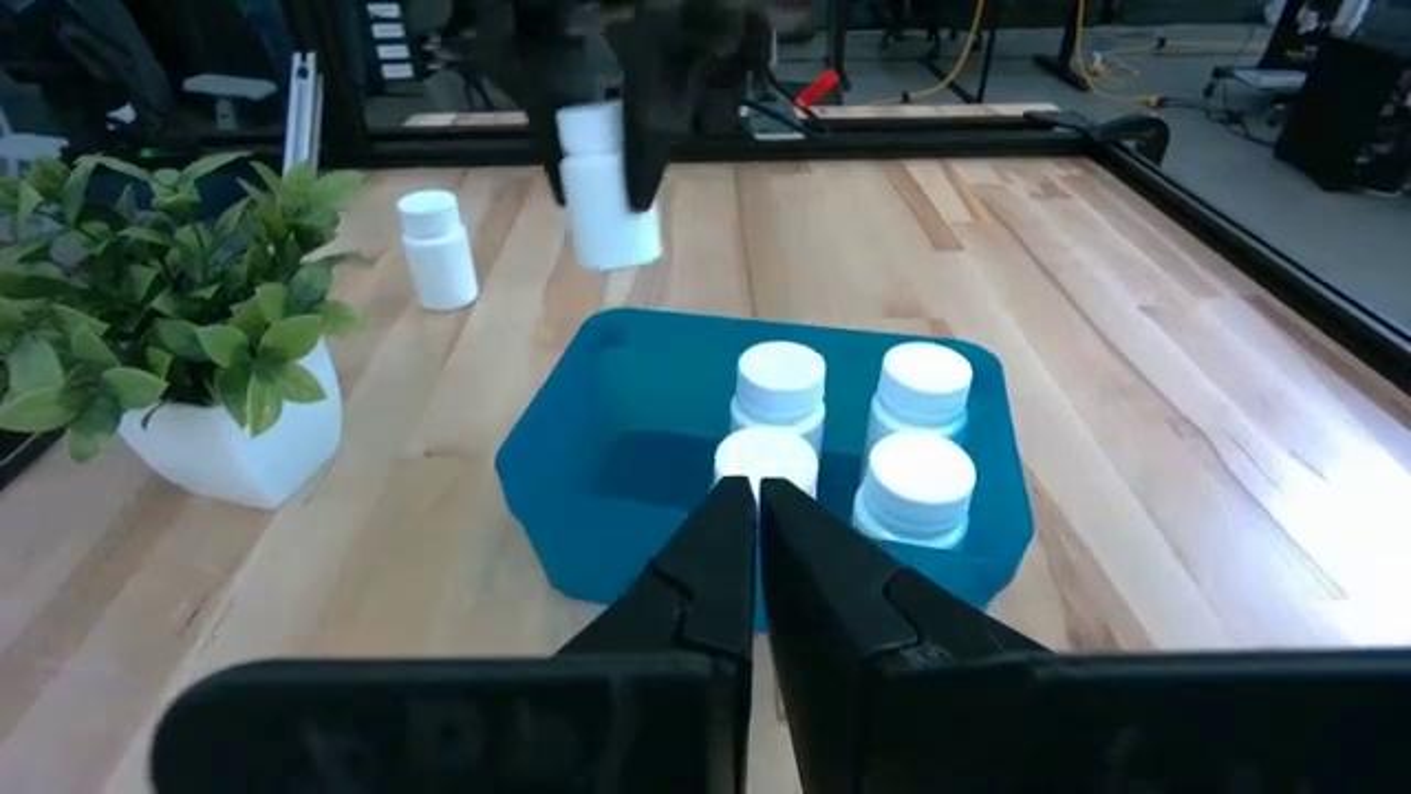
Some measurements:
(1) Turn the picture upside down. Is the bottle at <918, 481> now to the right or left of the plant at <168, 307>?
(1) left (2) right
Solution: (1)
(2) Which side should I shove the plant at <168, 307> from, right or left, so it slides out of the frame across the closer side edge?
(1) left (2) right
Solution: (2)
(3) After the wrist spins the camera 180 degrees about its viewing axis, where does the bottle at <918, 481> appear, right or left?
(1) right (2) left
Solution: (2)
